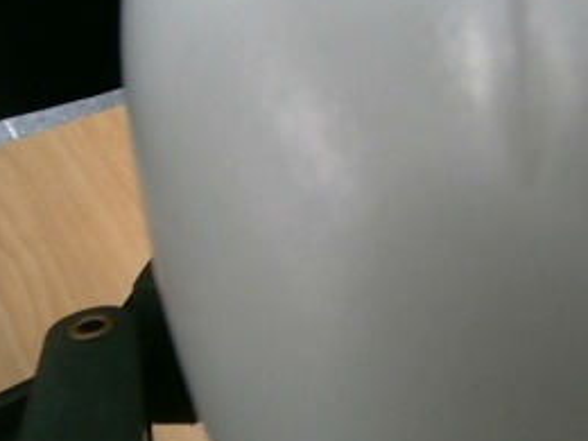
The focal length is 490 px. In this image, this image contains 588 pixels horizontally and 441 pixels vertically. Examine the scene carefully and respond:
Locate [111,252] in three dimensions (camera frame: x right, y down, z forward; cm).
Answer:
(-14.2, 2.5, 39.8)

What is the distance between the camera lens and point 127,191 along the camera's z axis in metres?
0.441

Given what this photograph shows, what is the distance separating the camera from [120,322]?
81 mm

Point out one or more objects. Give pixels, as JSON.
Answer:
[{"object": "white bottle", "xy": [478, 213]}]

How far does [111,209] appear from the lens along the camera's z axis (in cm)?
42.8

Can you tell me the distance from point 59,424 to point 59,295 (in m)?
0.345

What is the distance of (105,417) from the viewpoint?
61mm

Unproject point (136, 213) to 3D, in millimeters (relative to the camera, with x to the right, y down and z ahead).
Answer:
(-132, -6, 424)

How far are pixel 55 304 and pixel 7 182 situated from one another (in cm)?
14.9

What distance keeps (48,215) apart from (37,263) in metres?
0.049

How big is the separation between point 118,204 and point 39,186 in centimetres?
7.6

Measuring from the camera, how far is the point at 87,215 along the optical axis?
42.2 centimetres

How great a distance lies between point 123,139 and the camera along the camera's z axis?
0.490 meters

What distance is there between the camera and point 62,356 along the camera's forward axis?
72 mm

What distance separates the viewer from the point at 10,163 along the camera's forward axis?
0.463 meters
